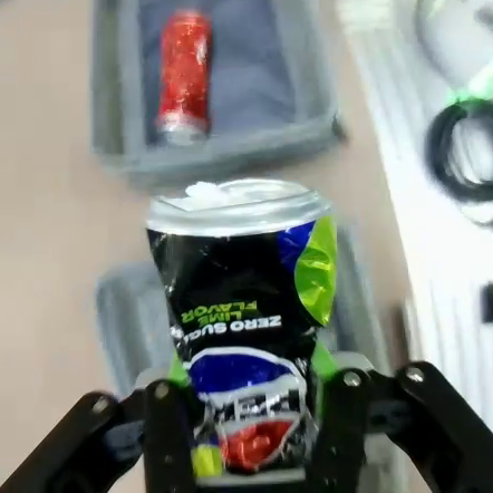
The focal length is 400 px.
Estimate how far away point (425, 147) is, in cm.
51.2
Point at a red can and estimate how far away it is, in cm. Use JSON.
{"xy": [183, 122], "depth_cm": 38.3}
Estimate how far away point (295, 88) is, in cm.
40.3
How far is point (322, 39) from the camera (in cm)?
32.5
